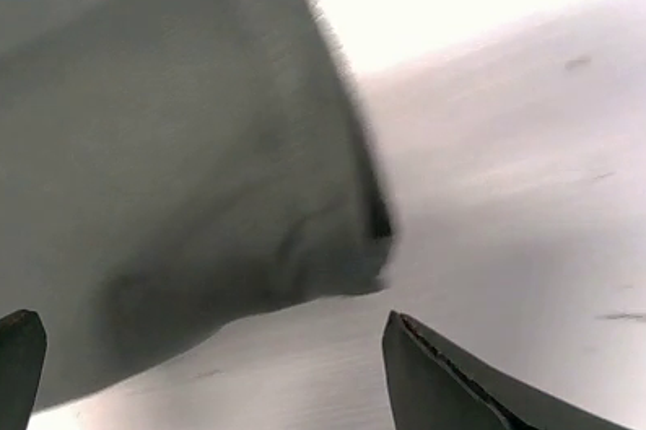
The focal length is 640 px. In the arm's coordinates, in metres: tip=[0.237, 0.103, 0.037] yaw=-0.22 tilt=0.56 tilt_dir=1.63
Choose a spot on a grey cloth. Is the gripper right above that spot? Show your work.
Grey cloth: pixel (38, 85)
Spot straight below the gripper: (233, 285)
Gap right in the picture ≈ -0.052 m
Gap up in the picture ≈ 0.052 m
Picture right, in the arm's axes = (cos(yaw), sin(yaw)) = (cos(-0.22), sin(-0.22)) = (0.976, -0.218)
Picture up, in the arm's axes = (-sin(yaw), cos(yaw)) = (0.218, 0.976)
Move = gap right × picture right + gap up × picture up = -0.052 × (0.976, -0.218) + 0.052 × (0.218, 0.976) = (-0.039, 0.062) m
Target = tip + move = (0.237, 0.103) + (-0.039, 0.062) = (0.198, 0.165) m
Distance to move = √((-0.039)² + 0.062²) = 0.073 m
Lined up (within 0.02 m)? 0.073 ≥ 0.02, so no
